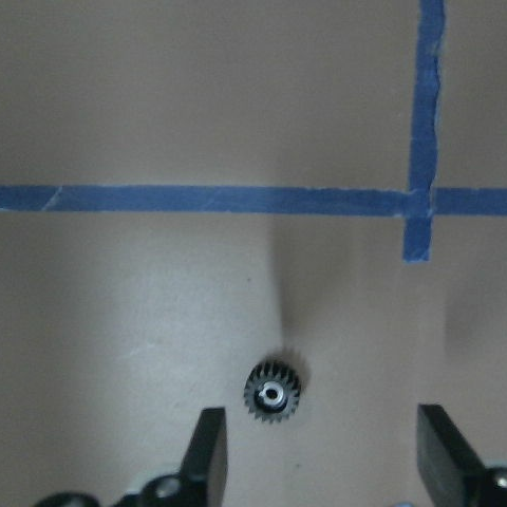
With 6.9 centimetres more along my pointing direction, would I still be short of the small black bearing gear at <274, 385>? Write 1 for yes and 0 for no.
0
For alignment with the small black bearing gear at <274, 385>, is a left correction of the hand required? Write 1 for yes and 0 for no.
1
